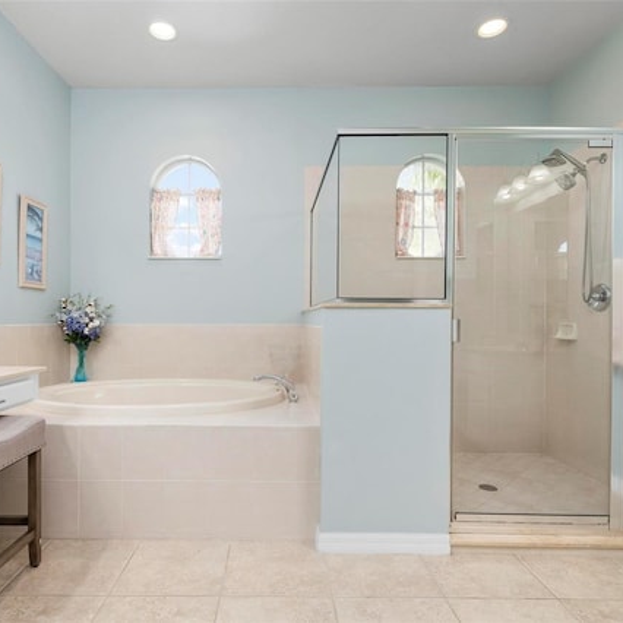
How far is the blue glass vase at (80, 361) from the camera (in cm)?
314.6
